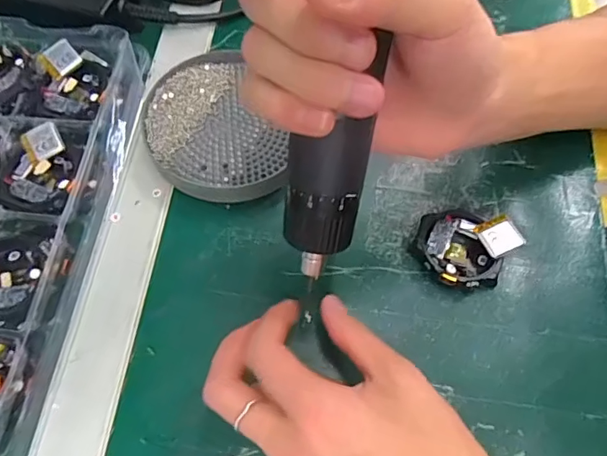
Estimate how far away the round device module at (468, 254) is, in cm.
29.2
